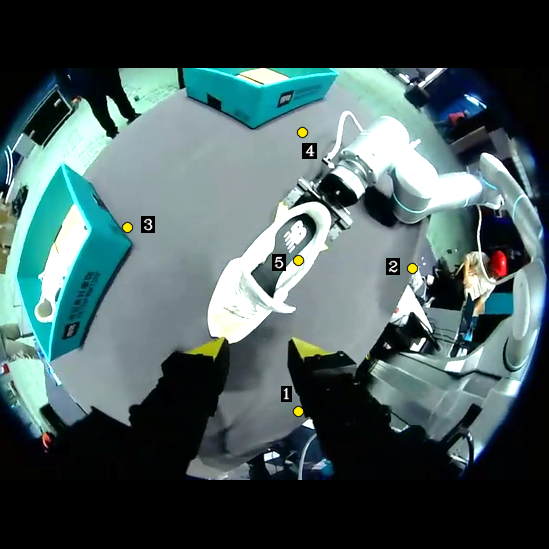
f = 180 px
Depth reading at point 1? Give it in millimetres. around 359 millimetres
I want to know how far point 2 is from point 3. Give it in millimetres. around 772 millimetres
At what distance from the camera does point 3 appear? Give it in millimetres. around 307 millimetres
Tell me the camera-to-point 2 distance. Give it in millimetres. around 428 millimetres
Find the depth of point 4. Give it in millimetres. around 379 millimetres
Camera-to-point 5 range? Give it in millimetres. around 308 millimetres
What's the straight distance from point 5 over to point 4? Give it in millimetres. around 370 millimetres
